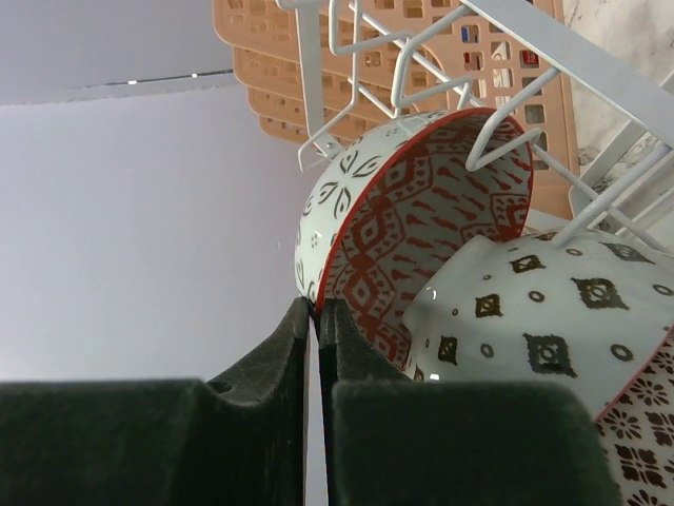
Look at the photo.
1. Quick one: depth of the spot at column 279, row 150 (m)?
The camera is 0.62 m from the spot at column 279, row 150.
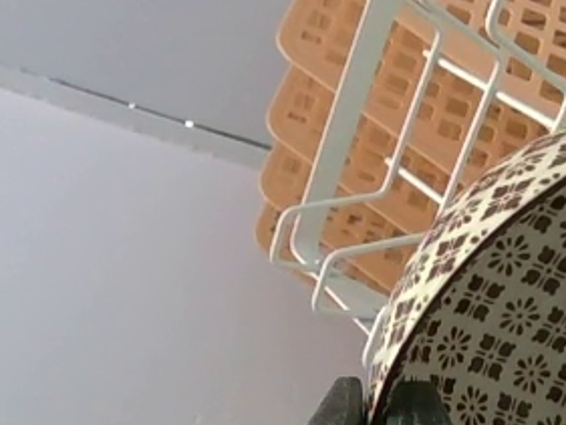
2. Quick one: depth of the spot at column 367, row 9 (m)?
The camera is 0.43 m from the spot at column 367, row 9.
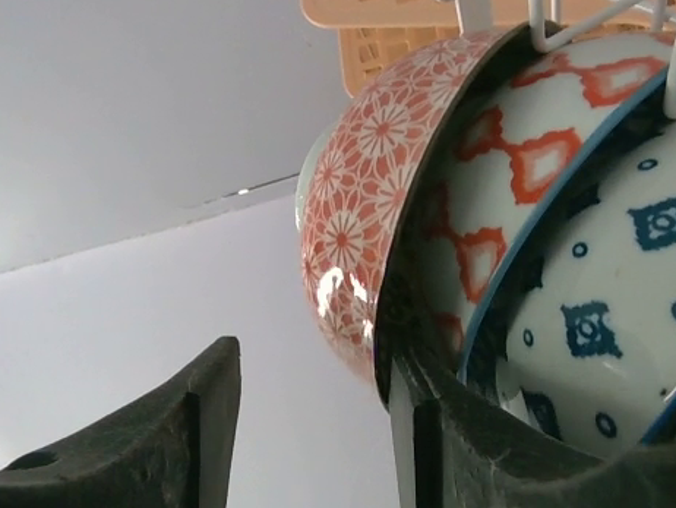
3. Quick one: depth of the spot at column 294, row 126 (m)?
The camera is 0.59 m from the spot at column 294, row 126.
